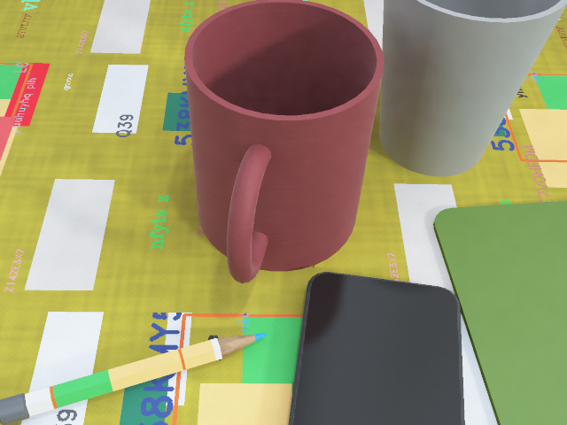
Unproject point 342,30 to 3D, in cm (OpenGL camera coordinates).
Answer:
(2.7, 8.3, -31.2)

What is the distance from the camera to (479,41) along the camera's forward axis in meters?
0.300

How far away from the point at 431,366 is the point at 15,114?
0.276 metres

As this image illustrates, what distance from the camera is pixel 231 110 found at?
0.264 m

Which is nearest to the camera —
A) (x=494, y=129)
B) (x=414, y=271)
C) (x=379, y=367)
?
(x=379, y=367)

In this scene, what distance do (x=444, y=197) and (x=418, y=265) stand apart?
0.050 meters

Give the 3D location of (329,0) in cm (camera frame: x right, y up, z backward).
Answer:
(3.3, 15.4, -49.4)

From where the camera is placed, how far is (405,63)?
33.1 centimetres

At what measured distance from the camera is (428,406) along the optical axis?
11.18 inches

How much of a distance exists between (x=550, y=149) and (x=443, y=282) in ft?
0.409

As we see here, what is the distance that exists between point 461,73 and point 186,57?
127mm

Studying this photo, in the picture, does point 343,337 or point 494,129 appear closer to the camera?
point 343,337

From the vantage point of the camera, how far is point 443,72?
31.9 centimetres

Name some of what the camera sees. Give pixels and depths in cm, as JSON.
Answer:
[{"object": "mug", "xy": [294, 150], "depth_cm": 27.3}]

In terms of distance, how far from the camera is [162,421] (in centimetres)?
28.4

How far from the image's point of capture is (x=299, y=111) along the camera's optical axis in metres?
0.361

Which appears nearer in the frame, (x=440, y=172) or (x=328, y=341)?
(x=328, y=341)

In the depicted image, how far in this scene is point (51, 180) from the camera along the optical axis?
37.0cm
